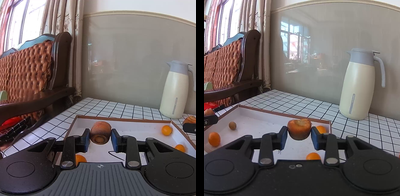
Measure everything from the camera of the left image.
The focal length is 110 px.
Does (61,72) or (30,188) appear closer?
(30,188)

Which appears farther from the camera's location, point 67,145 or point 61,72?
point 61,72

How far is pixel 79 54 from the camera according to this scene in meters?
0.65

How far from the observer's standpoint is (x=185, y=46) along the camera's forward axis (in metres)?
0.45

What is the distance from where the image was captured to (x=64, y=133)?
1.062ft

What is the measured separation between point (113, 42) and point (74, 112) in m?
0.45

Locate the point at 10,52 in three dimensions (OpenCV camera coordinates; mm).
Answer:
(-858, -459, 785)

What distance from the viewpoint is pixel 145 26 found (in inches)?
20.15

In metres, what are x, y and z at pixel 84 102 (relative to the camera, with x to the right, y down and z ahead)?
(-0.073, 0.026, 0.601)

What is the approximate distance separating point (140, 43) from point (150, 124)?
1.483 feet

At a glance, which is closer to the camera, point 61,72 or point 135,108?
point 135,108

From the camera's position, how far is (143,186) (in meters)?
0.04

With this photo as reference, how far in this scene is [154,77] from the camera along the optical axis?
57.0 centimetres

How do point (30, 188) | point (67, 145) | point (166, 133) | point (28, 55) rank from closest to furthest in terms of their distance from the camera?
1. point (30, 188)
2. point (67, 145)
3. point (166, 133)
4. point (28, 55)

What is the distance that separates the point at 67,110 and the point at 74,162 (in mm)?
446

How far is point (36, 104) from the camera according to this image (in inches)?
15.36

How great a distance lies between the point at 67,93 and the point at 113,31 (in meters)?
0.45

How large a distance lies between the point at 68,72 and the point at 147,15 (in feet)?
1.98

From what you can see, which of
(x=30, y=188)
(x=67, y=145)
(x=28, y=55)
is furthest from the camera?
(x=28, y=55)

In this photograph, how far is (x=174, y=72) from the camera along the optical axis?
1.374 feet

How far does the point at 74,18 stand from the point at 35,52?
32.1 centimetres

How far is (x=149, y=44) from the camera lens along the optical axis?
0.53 metres

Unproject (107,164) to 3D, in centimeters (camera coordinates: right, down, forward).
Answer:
(0.5, 3.9, 5.8)
